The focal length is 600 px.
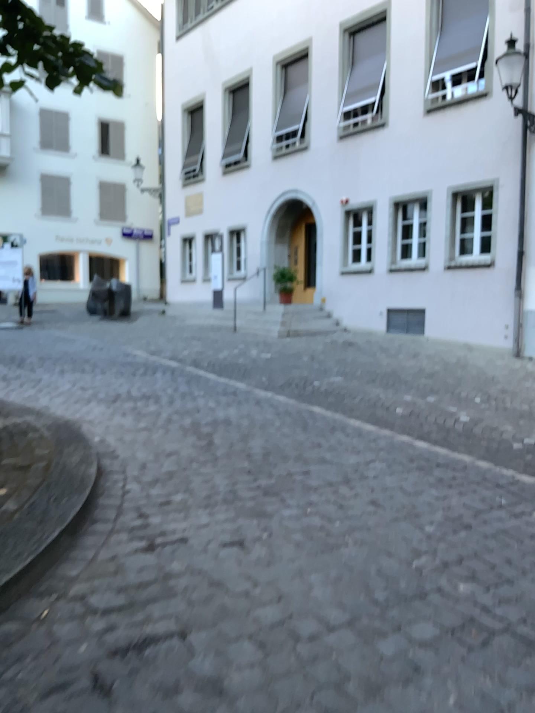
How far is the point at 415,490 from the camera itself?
13.5 feet

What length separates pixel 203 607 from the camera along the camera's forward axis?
92.0 inches

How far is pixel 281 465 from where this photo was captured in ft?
14.4

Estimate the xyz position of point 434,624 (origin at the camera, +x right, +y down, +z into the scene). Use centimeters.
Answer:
(67, 110, 240)

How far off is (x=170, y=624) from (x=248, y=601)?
1.17 ft

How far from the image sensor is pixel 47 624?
2.13 metres

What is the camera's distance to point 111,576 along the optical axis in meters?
2.50

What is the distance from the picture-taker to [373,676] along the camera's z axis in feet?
6.61

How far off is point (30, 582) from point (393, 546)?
5.77ft

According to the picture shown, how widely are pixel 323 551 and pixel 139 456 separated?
5.81 feet

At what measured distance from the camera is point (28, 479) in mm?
3396

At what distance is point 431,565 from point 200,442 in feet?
7.56

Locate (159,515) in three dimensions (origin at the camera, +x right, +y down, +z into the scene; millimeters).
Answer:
(-584, 905, 3250)

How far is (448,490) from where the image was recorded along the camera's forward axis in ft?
13.7

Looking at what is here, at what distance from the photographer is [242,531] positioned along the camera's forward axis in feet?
10.2

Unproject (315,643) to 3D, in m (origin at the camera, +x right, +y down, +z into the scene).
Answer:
(0.18, 1.07, 2.17)
